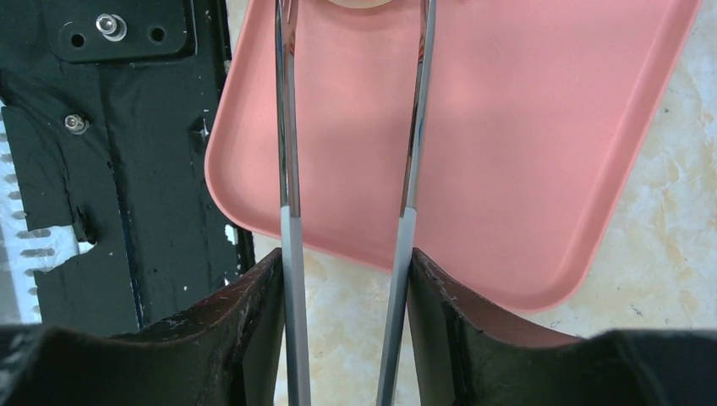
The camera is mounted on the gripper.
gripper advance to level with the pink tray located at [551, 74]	10 cm
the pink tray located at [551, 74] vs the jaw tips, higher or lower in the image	higher
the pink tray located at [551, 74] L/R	right
